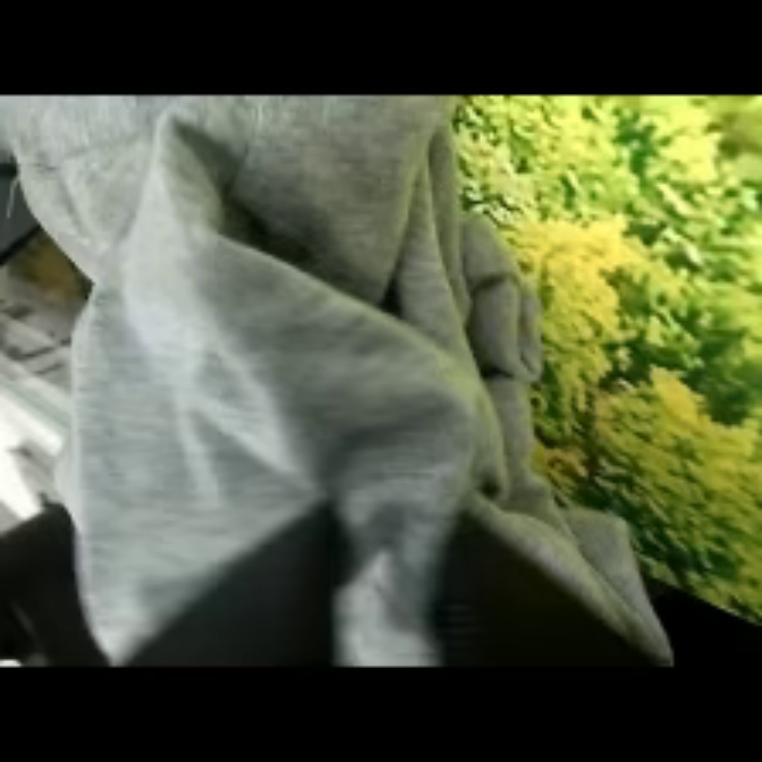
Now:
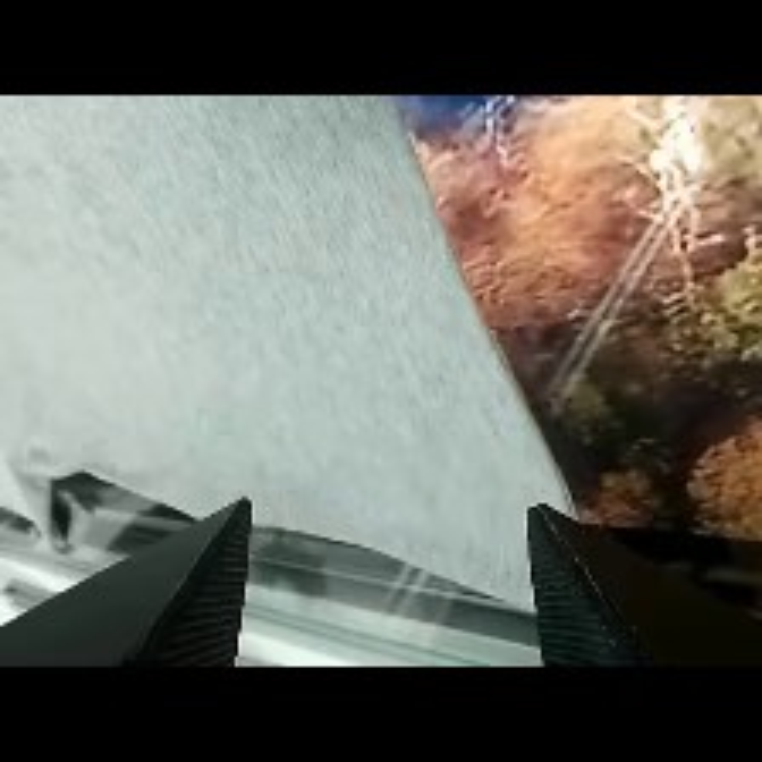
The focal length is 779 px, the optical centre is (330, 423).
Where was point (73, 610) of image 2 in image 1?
on the gripper
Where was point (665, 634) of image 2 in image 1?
on the gripper
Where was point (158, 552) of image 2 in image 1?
on the gripper
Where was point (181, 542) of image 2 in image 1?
on the gripper
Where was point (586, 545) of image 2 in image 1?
on the gripper
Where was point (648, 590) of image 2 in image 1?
on the gripper
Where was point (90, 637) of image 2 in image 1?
on the gripper
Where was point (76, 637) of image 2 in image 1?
on the gripper
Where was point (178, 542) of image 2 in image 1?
on the gripper
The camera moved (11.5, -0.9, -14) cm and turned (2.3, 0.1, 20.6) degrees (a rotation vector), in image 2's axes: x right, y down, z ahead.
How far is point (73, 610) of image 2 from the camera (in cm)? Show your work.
Match in image 1: it moves with the camera, so can't triangulate
Depth by eye ≈ 12.2 cm
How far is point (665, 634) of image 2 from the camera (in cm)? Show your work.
Match in image 1: it moves with the camera, so can't triangulate
Depth by eye ≈ 12.5 cm
